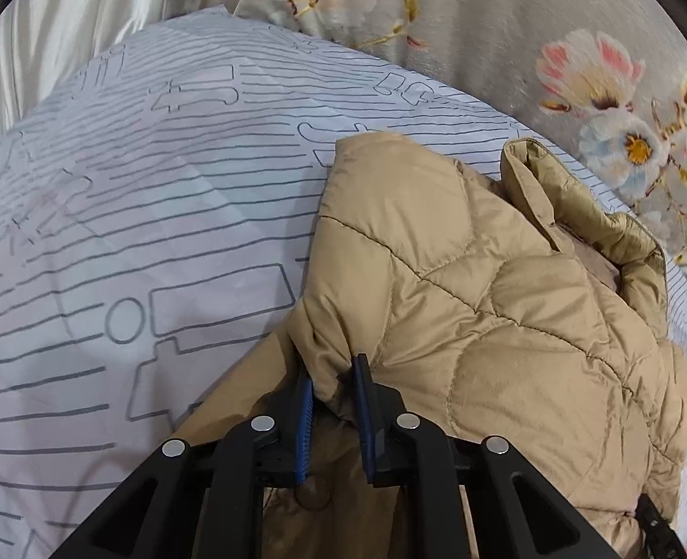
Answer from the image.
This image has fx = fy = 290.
farther item, the surface at (x=426, y=122) vs the surface at (x=242, y=173)	surface at (x=426, y=122)
the surface at (x=303, y=167)–the surface at (x=358, y=79) distance (centimeters)	23.5
camera depth of the surface at (x=358, y=79) (centimeters)	34.8
deeper of the surface at (x=452, y=171) and the surface at (x=327, y=339)	surface at (x=452, y=171)
the surface at (x=426, y=122) ↔ the surface at (x=327, y=339) distance (centimeters)	32.6
the surface at (x=560, y=194) camera distance (centimeters)	22.6
the surface at (x=303, y=167) z distance from camera (centimeters)	22.7
distance from the surface at (x=452, y=171) to the surface at (x=560, y=194) (centimeters)	15.5
